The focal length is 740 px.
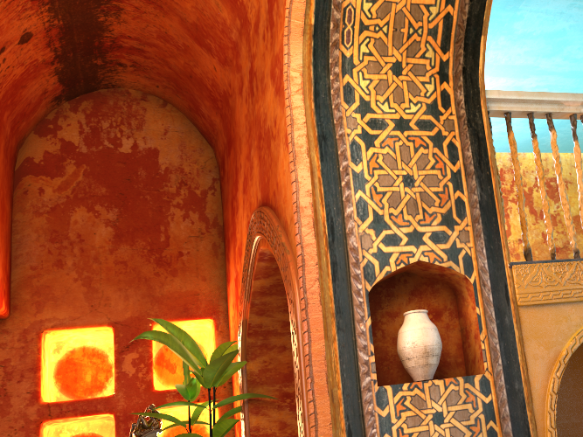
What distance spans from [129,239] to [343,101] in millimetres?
4568

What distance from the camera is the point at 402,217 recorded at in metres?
4.16

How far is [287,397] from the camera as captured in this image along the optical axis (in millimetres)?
6865

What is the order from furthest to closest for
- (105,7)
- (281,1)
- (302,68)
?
1. (105,7)
2. (281,1)
3. (302,68)

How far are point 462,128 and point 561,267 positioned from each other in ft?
3.38

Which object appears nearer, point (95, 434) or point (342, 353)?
point (342, 353)

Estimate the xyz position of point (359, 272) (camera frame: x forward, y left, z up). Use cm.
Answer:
(401, -38, -29)

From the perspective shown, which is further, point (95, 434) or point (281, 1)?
point (95, 434)

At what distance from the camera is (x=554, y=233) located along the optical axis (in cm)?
926

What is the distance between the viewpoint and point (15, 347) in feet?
25.8

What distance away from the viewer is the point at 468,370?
13.7 feet

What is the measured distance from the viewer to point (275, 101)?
5.12 m

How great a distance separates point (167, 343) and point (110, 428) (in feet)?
7.61

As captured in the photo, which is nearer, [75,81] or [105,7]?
[105,7]

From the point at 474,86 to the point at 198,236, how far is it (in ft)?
15.1

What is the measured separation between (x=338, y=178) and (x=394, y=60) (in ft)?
2.70

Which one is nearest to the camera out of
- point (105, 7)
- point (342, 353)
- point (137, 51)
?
point (342, 353)

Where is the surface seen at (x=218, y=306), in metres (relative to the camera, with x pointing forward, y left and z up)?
(8.28, 0.74, -0.95)

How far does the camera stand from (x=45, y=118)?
339 inches

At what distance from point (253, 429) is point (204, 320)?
1831 millimetres

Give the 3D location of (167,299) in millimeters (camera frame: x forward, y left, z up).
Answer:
(8221, 1244, -855)

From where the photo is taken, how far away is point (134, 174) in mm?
8579

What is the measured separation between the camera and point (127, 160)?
28.3 feet
